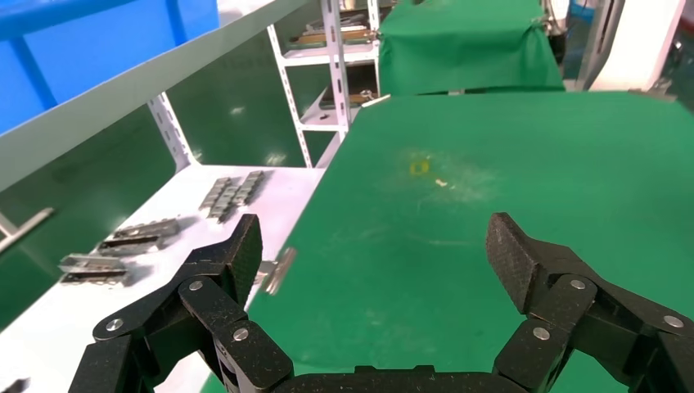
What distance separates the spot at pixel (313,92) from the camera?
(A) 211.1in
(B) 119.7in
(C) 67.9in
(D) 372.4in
B
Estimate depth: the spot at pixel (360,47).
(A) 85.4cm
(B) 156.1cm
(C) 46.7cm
B
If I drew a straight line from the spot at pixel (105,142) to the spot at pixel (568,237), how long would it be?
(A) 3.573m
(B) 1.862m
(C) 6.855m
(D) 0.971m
A
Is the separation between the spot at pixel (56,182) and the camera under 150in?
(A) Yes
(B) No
A
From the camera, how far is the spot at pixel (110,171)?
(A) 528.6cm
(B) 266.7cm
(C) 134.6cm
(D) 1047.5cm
B
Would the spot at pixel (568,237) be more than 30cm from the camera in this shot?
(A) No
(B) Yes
B
